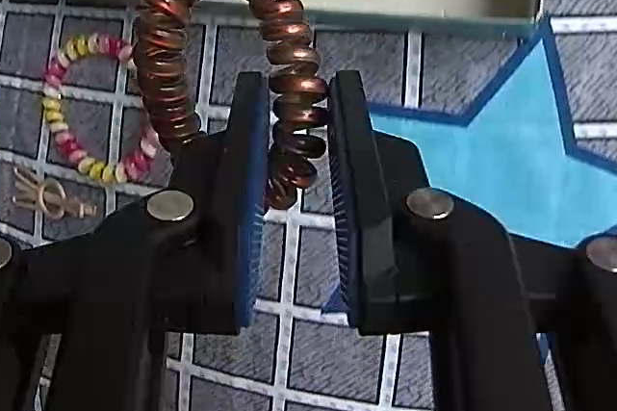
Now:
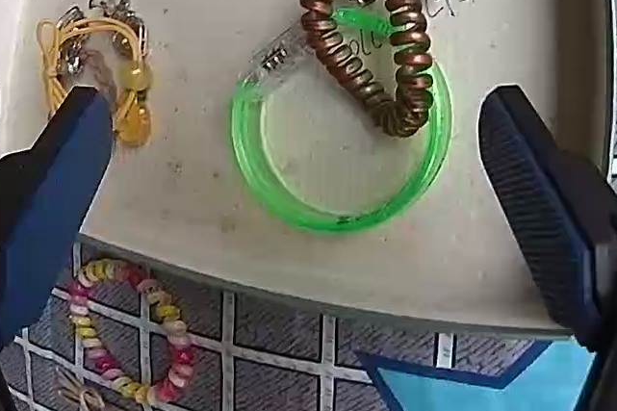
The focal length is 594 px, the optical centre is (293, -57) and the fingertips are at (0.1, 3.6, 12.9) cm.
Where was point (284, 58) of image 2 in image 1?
out of view
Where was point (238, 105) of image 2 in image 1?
out of view
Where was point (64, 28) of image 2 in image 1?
out of view
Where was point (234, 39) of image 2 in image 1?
out of view
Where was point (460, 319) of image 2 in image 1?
[441, 16]
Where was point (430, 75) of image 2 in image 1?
out of view
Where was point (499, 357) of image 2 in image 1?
[461, 93]
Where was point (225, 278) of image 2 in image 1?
[219, 3]
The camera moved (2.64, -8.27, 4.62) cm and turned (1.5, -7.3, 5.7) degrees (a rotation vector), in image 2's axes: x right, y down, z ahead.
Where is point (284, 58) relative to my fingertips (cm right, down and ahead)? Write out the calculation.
In image 1: out of view, so can't triangulate
Depth by eye ~ 20.1 cm
Right of the camera = (x - centre x) * depth / focal length = (284 - 293) * 20.1 / 594 = -0.3 cm
Down from the camera = (y - centre y) * depth / focal length = (58 - (-57)) * 20.1 / 594 = 3.9 cm
From the fingertips = (right, down, depth) - fingertips = (-0.3, 3.9, 20.1) - (0.1, 3.6, 12.9) = (-0.4, 0.3, 7.2) cm
Would closing now pinch that exact spot? no
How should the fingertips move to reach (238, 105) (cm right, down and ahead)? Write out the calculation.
In image 1: out of view, so can't triangulate
Depth by eye ~ 20.2 cm
Right of the camera ~ -1.9 cm
Down from the camera ~ 5.7 cm
From the fingertips = (right, down, depth) - fingertips = (-1.9, 5.7, 20.2) - (0.1, 3.6, 12.9) = (-2.0, 2.1, 7.3) cm
Would closing now pinch that exact spot? no
